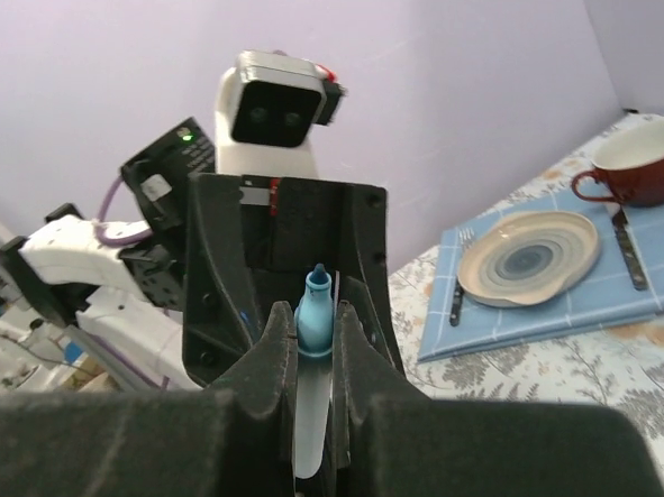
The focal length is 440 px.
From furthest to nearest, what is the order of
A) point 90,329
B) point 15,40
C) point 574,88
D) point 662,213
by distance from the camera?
1. point 574,88
2. point 15,40
3. point 662,213
4. point 90,329

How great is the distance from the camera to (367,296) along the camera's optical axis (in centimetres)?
21.1

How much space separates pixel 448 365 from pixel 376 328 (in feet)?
1.27

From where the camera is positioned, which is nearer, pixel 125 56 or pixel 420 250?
pixel 125 56

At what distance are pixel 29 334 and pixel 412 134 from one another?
117.3cm

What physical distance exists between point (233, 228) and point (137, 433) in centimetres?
17.5

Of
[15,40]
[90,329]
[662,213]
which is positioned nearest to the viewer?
[90,329]

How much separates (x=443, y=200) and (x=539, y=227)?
0.21m

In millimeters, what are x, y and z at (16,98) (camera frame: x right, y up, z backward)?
(-473, 225, -649)

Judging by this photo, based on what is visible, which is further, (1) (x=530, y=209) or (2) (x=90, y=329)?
(1) (x=530, y=209)

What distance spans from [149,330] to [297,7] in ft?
1.73

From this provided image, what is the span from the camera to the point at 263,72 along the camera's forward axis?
0.676ft

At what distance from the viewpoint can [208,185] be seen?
201 millimetres

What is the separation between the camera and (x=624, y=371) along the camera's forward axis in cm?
42.0

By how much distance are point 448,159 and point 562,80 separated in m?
0.25

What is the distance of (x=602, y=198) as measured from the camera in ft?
2.00

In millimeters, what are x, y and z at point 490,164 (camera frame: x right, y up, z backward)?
(293, 155, -823)

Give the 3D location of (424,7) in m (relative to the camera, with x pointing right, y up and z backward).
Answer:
(0.148, 0.389, -0.718)

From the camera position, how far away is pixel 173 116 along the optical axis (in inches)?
27.48

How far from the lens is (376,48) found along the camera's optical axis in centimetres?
72.4

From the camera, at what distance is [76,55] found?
0.65 meters

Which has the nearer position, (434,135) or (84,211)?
(84,211)

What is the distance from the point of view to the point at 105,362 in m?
0.74
